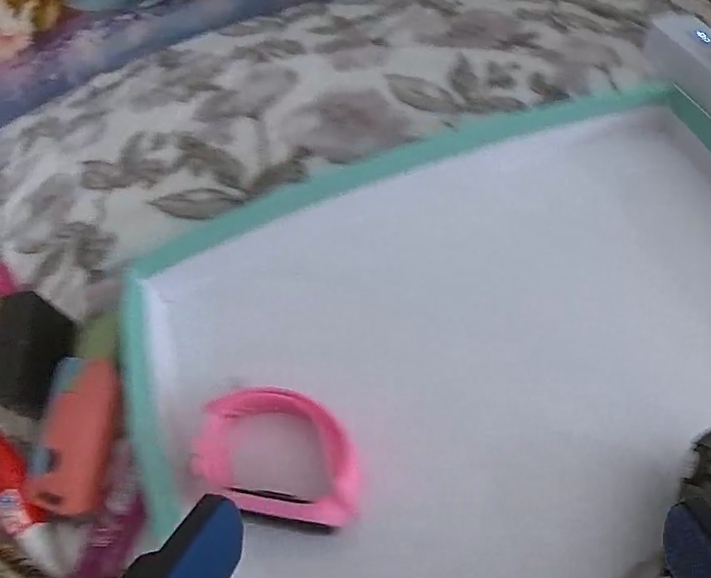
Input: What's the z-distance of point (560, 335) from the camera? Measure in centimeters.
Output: 19.3 centimeters.
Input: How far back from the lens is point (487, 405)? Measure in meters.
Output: 0.183 meters.
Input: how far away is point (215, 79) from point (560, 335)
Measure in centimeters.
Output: 29.4 centimeters.
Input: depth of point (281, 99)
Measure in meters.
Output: 0.309 meters.
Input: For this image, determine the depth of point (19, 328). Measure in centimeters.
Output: 20.5 centimeters.
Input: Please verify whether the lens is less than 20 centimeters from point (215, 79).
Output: Nope.
